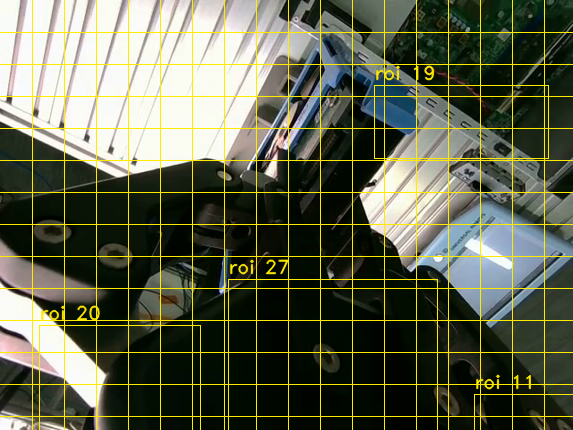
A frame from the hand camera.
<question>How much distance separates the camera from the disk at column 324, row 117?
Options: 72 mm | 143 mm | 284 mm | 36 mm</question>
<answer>143 mm</answer>
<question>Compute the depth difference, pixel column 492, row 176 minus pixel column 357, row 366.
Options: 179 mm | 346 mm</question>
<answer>346 mm</answer>
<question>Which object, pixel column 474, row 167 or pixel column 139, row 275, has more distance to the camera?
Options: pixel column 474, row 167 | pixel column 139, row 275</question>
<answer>pixel column 474, row 167</answer>
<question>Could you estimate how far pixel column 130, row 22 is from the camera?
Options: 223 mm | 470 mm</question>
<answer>470 mm</answer>
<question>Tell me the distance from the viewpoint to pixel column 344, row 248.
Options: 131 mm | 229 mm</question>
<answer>131 mm</answer>
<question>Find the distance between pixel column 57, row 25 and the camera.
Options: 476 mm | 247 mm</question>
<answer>476 mm</answer>
